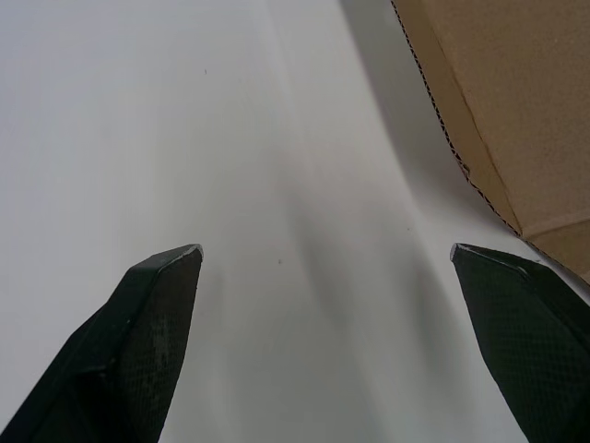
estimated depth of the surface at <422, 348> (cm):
12.4
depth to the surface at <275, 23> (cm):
17.6
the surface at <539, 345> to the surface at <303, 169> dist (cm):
10.6
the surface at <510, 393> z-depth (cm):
7.6
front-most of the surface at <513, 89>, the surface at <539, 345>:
surface at <539, 345>
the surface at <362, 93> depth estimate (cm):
15.7
